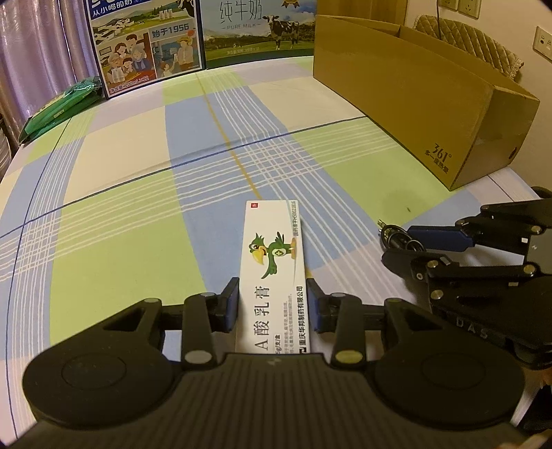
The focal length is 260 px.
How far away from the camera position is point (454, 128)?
7.87 inches

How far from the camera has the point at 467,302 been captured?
0.322 feet

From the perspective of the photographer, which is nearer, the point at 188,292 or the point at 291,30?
the point at 188,292

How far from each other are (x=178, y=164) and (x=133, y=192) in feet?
0.190

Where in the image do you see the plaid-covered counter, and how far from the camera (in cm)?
(121, 180), 24.9 cm

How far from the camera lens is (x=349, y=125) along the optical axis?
1.040 ft

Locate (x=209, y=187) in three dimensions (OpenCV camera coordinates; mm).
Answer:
(-62, -32, 240)

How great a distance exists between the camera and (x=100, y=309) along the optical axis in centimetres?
15.5

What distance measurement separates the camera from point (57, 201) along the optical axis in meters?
0.229

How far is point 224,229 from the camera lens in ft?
0.678

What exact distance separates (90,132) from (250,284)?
391 millimetres

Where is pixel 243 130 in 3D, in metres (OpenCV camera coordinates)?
(-0.038, -0.112, 0.304)

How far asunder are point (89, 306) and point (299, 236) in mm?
171

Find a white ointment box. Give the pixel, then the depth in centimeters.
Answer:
[274,273], 14.3 centimeters

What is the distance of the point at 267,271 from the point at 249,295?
0.059ft

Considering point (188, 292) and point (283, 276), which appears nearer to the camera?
point (283, 276)

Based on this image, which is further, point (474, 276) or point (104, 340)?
point (474, 276)

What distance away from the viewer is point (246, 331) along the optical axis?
12.3 centimetres

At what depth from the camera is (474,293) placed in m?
0.096
